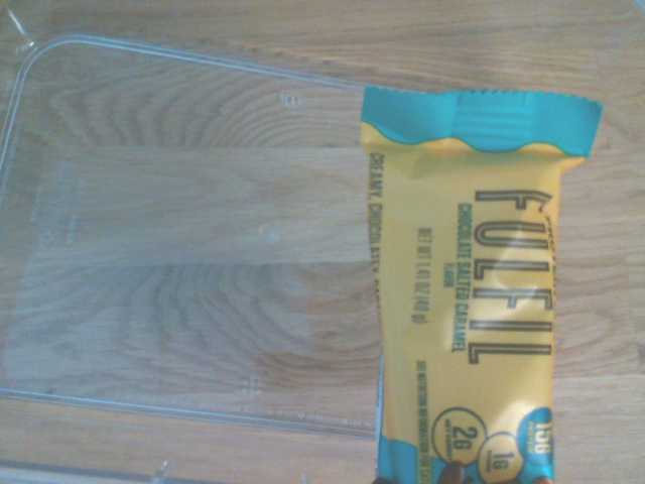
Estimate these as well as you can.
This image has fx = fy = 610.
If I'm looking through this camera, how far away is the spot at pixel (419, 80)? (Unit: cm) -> Around 28.1 centimeters.
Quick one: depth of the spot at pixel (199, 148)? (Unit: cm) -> It's about 26.3 centimeters away.
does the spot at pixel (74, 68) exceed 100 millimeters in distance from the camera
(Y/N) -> Y
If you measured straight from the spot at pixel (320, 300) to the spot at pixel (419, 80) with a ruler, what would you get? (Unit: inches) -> ~4.4 inches
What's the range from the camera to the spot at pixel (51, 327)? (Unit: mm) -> About 242 millimeters from the camera.
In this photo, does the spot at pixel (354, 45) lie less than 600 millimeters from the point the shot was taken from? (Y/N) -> Y
